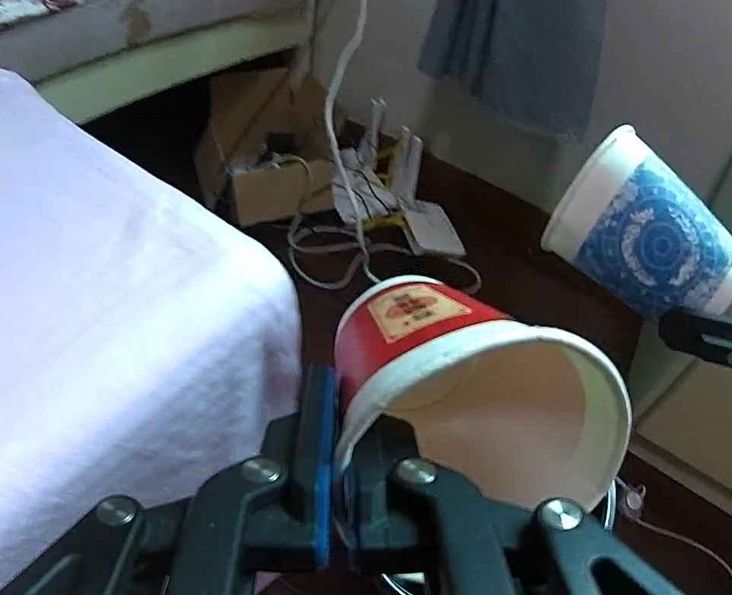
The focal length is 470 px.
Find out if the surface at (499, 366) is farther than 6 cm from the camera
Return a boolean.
true

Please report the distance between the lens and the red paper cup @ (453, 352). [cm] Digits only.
9

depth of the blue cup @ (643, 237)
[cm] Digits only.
16

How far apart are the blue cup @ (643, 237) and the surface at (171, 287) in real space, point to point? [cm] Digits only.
20

